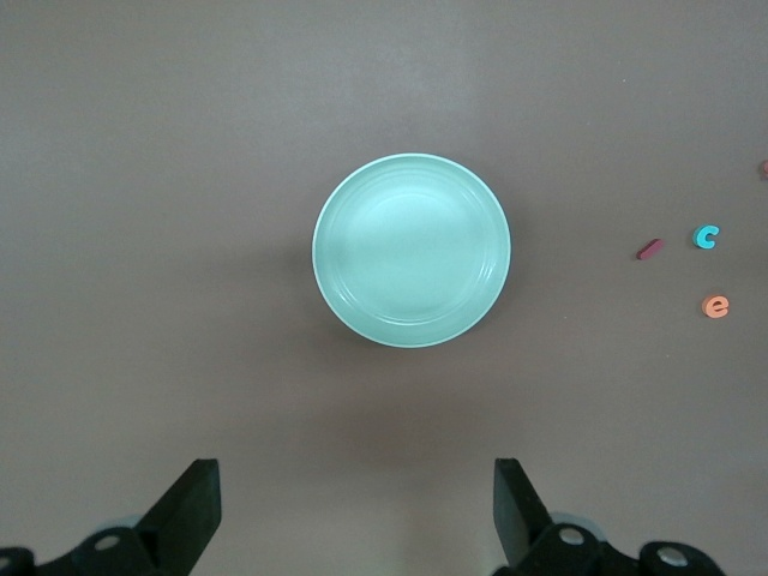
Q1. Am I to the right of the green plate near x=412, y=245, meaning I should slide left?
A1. no

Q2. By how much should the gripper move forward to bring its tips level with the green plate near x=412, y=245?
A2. Close to 32.7 centimetres.

